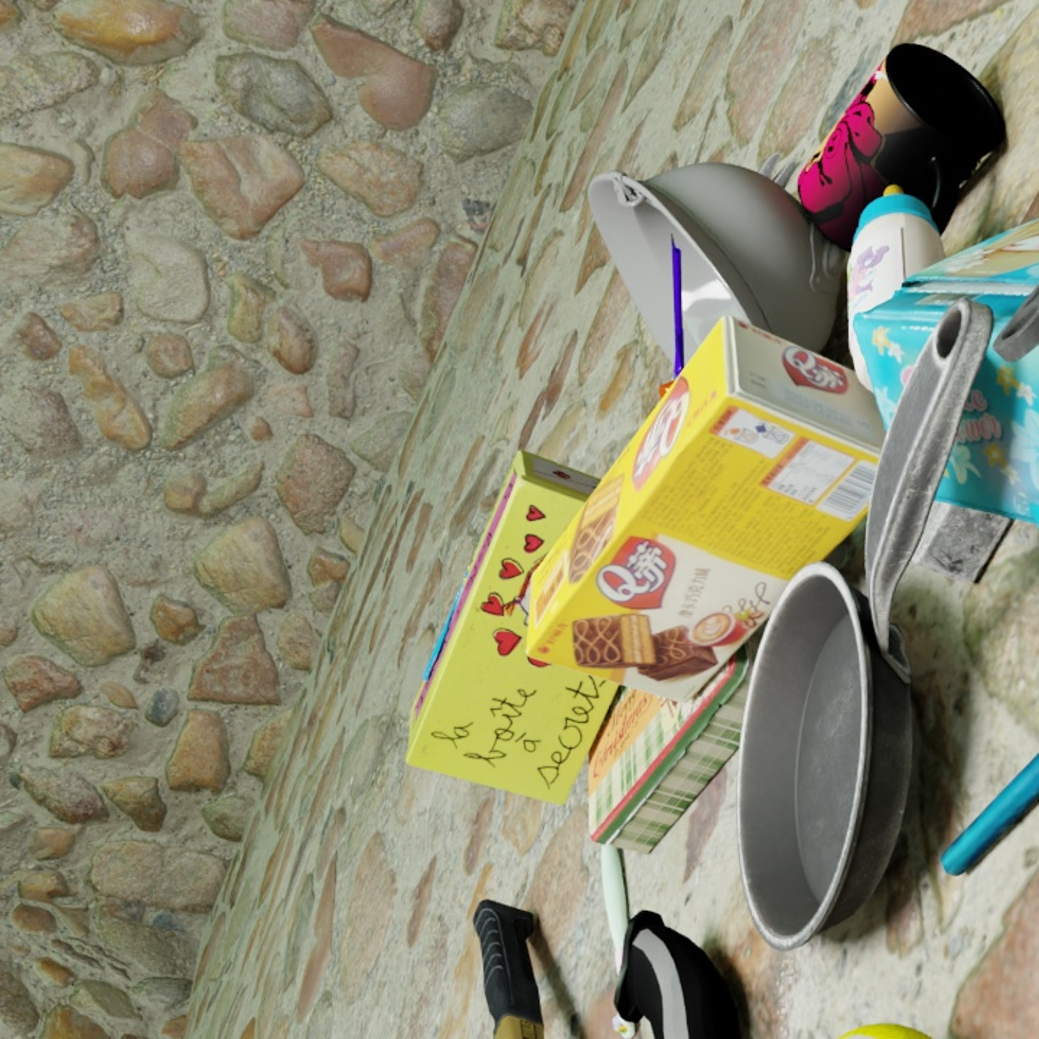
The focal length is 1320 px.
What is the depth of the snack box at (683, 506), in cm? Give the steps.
Edge pixels: (827, 358), (602, 677)
Real span ≈ 21.3 cm
Apparent span = √((827 − 602)² + (677 − 358)²) = 390 px
Distance from the camera = focal length × real span ÷ apparent span = 1320 × 21.3 ÷ 390 = 72.1 cm
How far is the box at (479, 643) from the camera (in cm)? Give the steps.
Edge pixels: (593, 477), (477, 784)
Real span ≈ 22.7 cm
Apparent span = √((593 − 477)² + (784 − 477)²) = 328 px
Distance from the camera = focal length × real span ÷ apparent span = 1320 × 22.7 ÷ 328 = 91.4 cm
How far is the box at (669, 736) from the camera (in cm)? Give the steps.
Edge pixels: (758, 636), (590, 836)
Real span ≈ 17.1 cm
Apparent span = √((758 − 590)² + (836 − 636)²) = 261 px
Distance from the camera = focal length × real span ÷ apparent span = 1320 × 17.1 ÷ 261 = 86.5 cm
